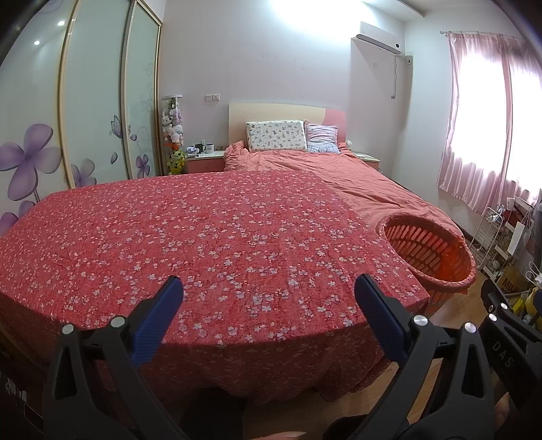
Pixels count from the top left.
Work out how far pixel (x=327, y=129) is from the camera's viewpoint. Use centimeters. 223.8 centimeters
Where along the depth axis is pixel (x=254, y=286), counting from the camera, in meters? 0.251 meters
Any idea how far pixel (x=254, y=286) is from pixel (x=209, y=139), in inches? 90.7 inches
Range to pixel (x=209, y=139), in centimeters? 220.3 centimeters
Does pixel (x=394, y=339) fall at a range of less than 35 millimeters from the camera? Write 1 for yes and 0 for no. 0
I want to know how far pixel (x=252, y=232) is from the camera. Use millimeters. 359 millimeters
